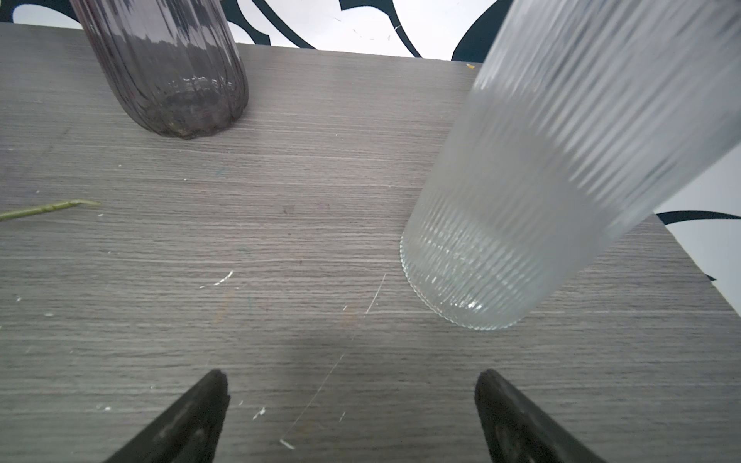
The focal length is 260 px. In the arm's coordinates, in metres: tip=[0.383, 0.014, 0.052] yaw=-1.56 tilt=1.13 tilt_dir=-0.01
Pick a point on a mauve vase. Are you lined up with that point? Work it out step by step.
Mauve vase: at (167, 68)
Where the gripper would land if it went straight down: (350, 399)
Offset right in the image ~ -0.135 m
Offset up in the image ~ 0.186 m
Image right, in the arm's axes = (cos(yaw), sin(yaw)) = (cos(-1.56), sin(-1.56)) = (0.011, -1.000)
Image up, in the arm's axes = (-sin(yaw), cos(yaw)) = (1.000, 0.011)
Move = offset right * image right + offset up * image up = -0.135 * (0.011, -1.000) + 0.186 * (1.000, 0.011) = (0.185, 0.137) m
Target = tip + move = (0.383, 0.014) + (0.185, 0.137) = (0.568, 0.151) m
Distance to move = sqrt(0.185**2 + 0.137**2) = 0.230 m
Lined up (within 0.02 m)? 0.230 >= 0.02, so no
